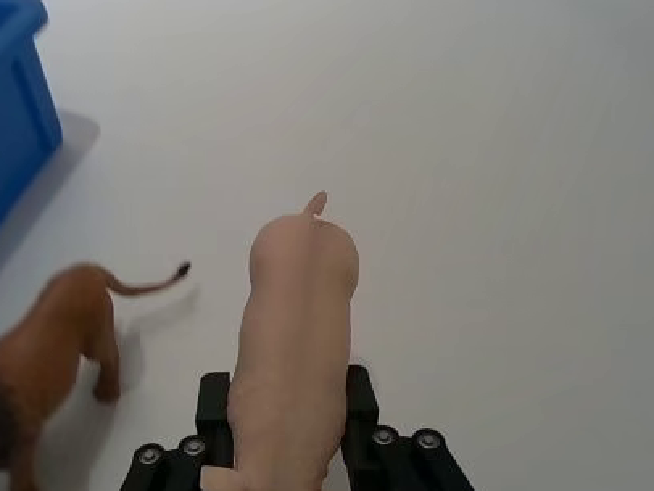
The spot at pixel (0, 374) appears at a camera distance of 16.2 cm.
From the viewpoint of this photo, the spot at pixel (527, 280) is 26.0 cm away.
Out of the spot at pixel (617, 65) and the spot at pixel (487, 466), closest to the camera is the spot at pixel (487, 466).
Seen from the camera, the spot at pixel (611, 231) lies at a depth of 27.8 cm.
